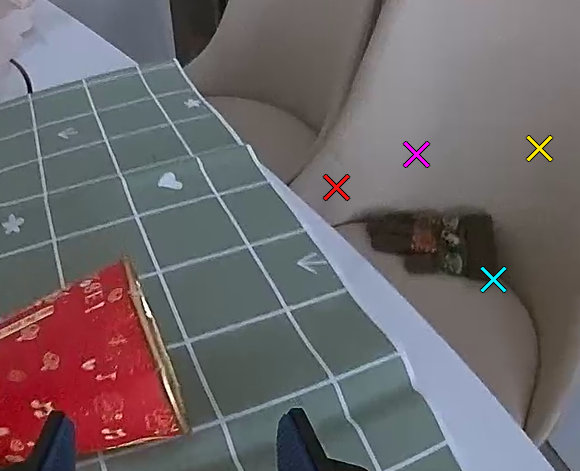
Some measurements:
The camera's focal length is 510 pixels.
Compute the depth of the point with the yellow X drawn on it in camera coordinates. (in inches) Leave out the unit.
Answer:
25.4
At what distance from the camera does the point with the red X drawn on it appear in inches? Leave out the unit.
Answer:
30.5
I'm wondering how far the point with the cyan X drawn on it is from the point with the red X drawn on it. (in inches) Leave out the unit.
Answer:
11.1
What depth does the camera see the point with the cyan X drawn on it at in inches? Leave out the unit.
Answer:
29.3
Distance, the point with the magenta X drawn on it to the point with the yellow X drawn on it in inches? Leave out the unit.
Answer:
7.5
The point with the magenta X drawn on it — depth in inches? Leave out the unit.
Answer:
29.4
